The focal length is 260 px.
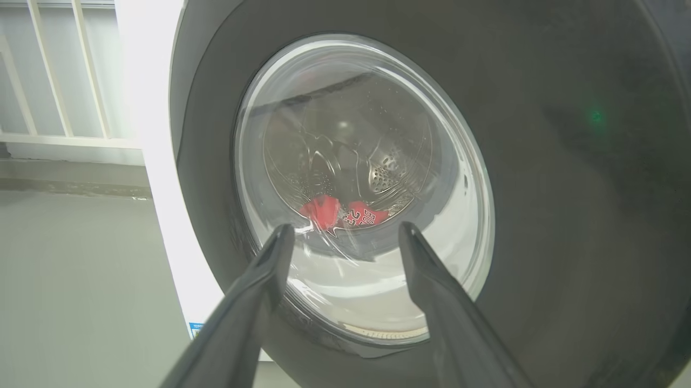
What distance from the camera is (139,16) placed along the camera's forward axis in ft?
0.97

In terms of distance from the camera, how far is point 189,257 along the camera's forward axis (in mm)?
448

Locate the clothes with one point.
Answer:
(358, 213)

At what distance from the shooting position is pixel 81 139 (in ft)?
3.34

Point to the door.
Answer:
[567,189]

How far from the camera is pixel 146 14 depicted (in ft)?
0.97
